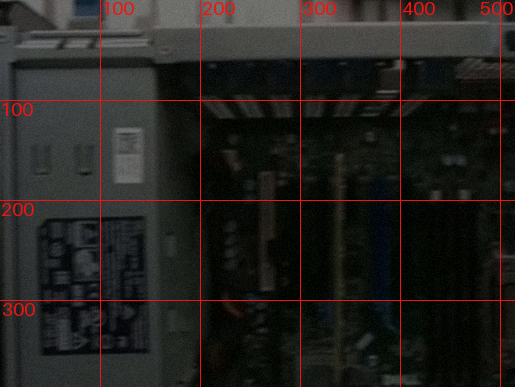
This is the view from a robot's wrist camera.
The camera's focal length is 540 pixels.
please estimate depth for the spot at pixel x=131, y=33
Its depth is about 25.6 centimetres.
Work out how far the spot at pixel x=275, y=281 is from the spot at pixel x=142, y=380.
Best guess: 15.1 centimetres.
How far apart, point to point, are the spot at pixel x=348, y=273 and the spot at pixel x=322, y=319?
~3.9 centimetres
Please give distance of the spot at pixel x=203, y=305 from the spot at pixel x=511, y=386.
They're about 23.6 centimetres apart.
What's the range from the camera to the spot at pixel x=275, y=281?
The camera is 38.8 centimetres from the spot at pixel x=275, y=281.
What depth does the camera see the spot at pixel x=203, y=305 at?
The depth is 36.6 centimetres.
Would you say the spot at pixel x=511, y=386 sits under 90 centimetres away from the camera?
yes
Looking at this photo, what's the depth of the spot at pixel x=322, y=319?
Somewhere near 39.2 centimetres.
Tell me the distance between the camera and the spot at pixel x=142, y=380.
I'd estimate 25.5 centimetres.
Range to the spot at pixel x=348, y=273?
39.2 centimetres or so.
